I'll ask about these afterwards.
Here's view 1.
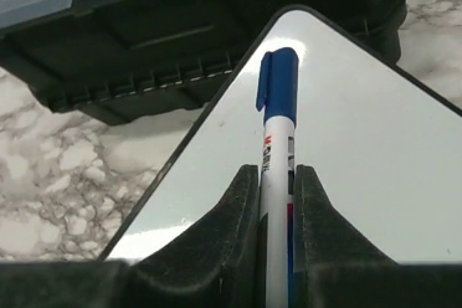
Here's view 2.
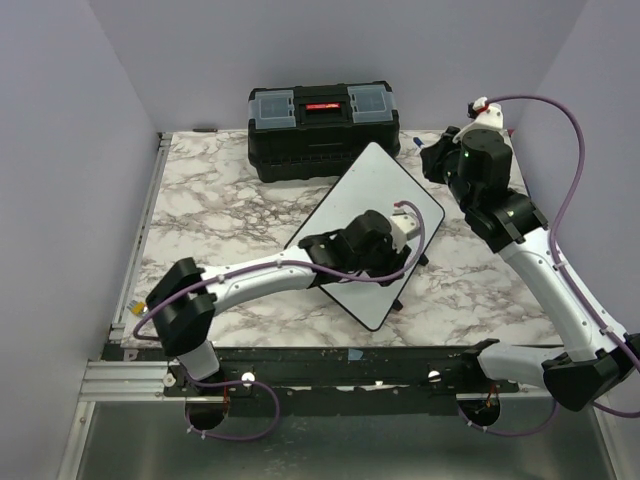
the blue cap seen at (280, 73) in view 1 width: 1.4 centimeters.
